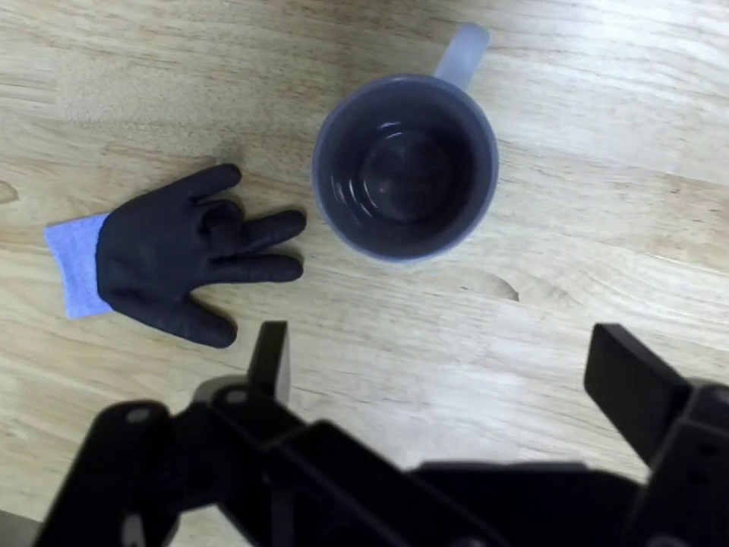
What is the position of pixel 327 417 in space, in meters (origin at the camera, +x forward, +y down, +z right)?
(0.414, 0.107, -0.028)

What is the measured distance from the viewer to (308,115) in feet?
1.241

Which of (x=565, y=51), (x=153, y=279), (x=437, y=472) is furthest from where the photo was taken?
(x=153, y=279)

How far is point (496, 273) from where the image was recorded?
38.5 cm

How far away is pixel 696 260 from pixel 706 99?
0.332 ft

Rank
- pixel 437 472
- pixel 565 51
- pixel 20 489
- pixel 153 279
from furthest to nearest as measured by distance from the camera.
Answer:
pixel 20 489 > pixel 153 279 > pixel 565 51 > pixel 437 472

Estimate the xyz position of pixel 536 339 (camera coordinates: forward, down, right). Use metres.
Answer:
(0.390, 0.045, 0.118)

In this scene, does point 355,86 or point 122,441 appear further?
point 355,86

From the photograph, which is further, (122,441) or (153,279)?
(153,279)

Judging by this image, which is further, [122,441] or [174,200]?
[174,200]

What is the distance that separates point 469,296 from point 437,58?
159mm

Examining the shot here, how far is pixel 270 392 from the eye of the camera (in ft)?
0.404

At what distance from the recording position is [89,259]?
1.326 ft

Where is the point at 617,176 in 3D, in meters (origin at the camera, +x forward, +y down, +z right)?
(0.368, -0.062, 0.163)

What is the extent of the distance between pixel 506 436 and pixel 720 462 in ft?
1.076

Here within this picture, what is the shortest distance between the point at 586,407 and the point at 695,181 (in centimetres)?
16.5

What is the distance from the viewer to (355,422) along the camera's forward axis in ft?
1.354

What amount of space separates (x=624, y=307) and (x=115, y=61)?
388mm

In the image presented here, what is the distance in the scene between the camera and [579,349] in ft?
1.276

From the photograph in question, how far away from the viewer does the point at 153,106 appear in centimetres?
38.6

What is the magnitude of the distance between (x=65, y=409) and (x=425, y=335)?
29.1cm

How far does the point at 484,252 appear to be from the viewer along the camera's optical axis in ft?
1.257

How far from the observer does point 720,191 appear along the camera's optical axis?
364 millimetres
